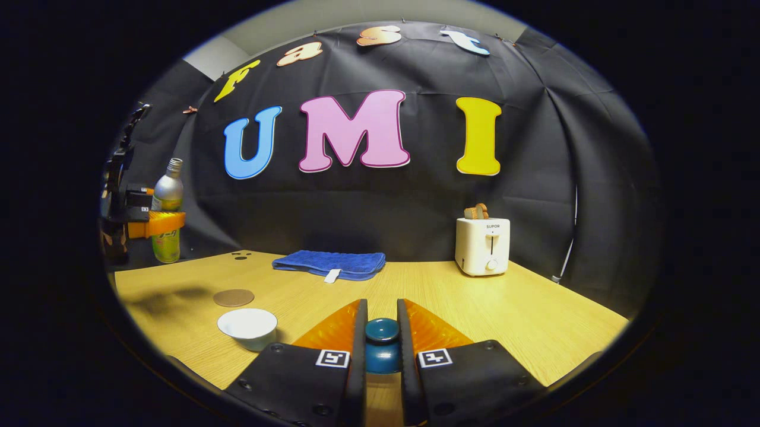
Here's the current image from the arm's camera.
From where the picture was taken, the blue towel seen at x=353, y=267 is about 52.3 cm away.
